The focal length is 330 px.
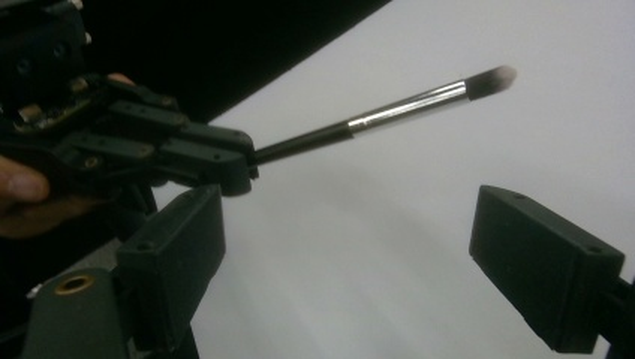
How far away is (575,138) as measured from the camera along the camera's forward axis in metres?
0.231

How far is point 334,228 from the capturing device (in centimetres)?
25.7

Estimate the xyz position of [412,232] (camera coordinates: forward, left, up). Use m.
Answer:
(0.229, -0.068, -0.037)

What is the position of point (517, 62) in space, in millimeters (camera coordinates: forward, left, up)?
(312, -195, 115)

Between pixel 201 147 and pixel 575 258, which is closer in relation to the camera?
pixel 575 258

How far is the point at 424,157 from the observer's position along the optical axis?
0.897 ft

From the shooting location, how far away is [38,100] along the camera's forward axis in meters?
0.155

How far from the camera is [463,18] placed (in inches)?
16.08

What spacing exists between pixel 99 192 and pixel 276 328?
13.9 cm

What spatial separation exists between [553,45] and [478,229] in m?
0.315

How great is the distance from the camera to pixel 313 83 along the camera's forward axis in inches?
17.05

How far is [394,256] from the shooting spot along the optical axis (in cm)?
22.2

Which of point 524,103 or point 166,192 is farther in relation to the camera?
point 166,192

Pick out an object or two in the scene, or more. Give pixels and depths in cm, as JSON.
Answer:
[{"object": "brush", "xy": [390, 112], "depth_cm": 11.9}]

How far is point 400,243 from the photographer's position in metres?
0.228

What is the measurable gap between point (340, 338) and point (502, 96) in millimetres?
246

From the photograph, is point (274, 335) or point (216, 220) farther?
point (274, 335)

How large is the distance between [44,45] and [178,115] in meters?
0.065
